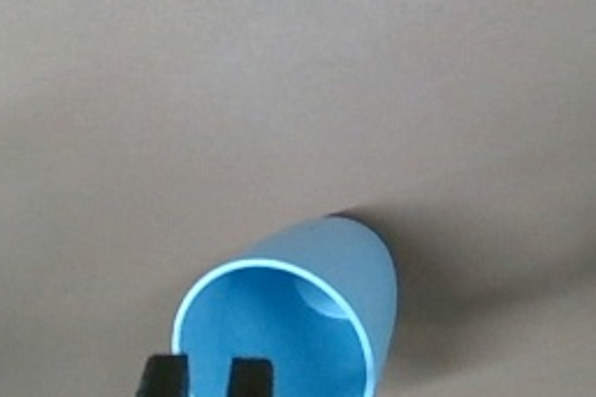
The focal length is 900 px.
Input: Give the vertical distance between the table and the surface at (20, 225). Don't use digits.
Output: Zero centimetres
